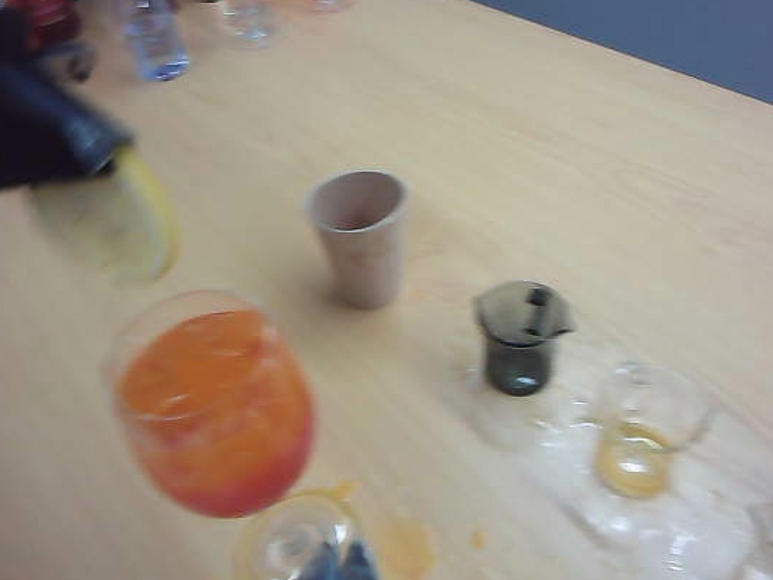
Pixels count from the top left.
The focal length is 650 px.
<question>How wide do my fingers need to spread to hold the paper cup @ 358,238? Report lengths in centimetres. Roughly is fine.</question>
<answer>6</answer>
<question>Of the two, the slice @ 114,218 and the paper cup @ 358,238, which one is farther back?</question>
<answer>paper cup</answer>
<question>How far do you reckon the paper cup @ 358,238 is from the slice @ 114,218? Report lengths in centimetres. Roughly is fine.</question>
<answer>24</answer>
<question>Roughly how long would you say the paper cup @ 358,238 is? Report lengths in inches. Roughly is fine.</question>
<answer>4</answer>
